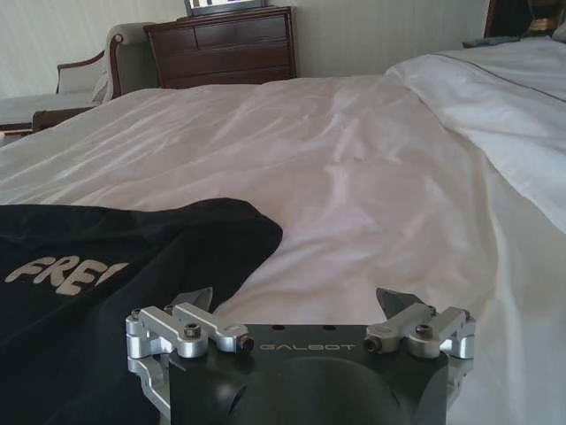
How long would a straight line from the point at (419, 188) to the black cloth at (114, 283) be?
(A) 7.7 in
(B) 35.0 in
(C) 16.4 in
C
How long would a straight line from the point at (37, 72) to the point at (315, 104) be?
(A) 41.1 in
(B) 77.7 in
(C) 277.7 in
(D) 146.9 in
D
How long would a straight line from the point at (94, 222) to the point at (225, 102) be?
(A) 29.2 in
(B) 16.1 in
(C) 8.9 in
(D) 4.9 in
A
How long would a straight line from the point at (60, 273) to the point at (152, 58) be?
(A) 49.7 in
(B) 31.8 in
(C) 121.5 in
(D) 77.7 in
C
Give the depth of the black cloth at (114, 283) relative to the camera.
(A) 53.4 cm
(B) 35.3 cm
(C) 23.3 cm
B
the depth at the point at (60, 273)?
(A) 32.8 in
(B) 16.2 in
B
